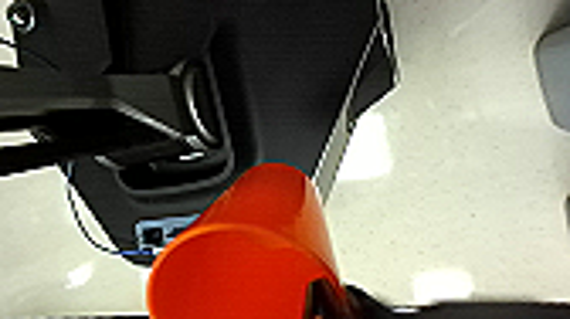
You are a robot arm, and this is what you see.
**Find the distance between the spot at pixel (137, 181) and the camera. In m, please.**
Approximately 0.509 metres

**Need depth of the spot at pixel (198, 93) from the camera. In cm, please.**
Approximately 38.8 centimetres

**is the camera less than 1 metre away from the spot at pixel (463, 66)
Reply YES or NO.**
YES

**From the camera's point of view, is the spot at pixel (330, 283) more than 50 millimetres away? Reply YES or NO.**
YES

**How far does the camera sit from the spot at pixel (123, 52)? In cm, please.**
Approximately 52.5 centimetres

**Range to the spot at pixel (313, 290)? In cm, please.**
Approximately 10.8 centimetres

